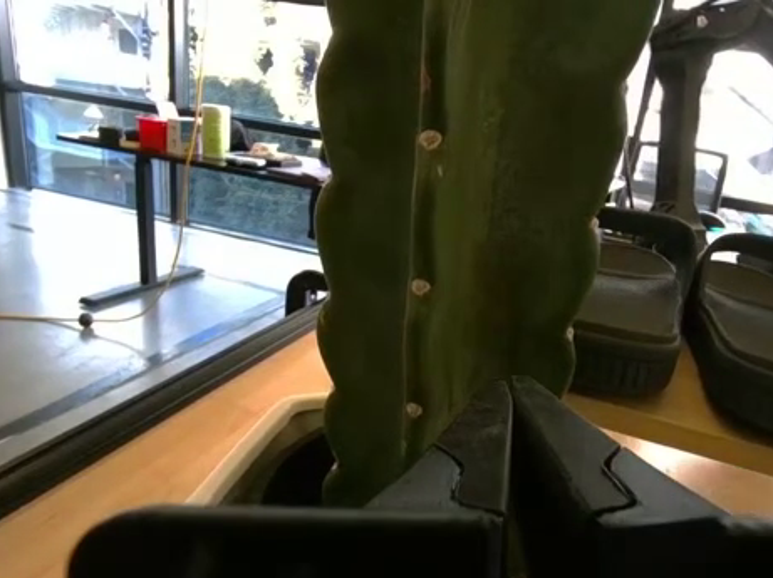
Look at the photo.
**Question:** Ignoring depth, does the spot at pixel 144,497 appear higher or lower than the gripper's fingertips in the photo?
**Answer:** lower

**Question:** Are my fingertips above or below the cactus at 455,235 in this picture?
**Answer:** below

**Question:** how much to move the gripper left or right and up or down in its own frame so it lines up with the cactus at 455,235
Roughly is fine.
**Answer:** 0.01m to the left and 0.03m up

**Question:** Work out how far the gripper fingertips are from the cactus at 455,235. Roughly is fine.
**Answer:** about 0.03m

